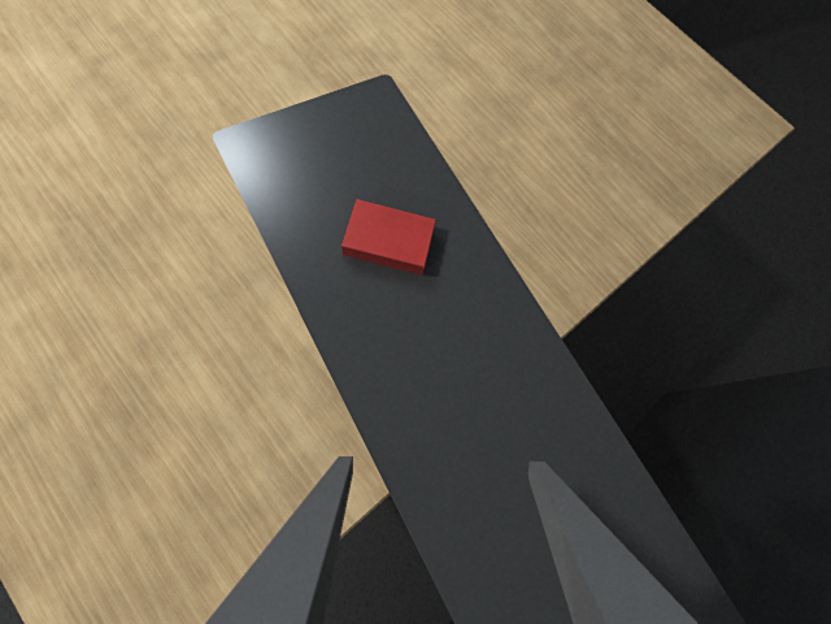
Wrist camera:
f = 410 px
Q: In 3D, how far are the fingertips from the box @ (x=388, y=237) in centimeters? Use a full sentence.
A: The gap from the gripper tips to the box @ (x=388, y=237) is around 26.6 cm.
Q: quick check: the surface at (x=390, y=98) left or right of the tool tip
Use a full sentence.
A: To reach the surface at (x=390, y=98), the hand has to go left.
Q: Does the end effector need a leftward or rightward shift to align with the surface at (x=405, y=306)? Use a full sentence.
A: To line up with the surface at (x=405, y=306), the gripper must shift left.
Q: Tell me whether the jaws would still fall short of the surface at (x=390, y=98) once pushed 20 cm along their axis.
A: yes
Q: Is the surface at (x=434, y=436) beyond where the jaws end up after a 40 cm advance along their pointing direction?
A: no
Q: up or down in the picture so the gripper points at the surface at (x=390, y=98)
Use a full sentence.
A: To point straight at the surface at (x=390, y=98), the robot's hand shifts in its camera picture up.
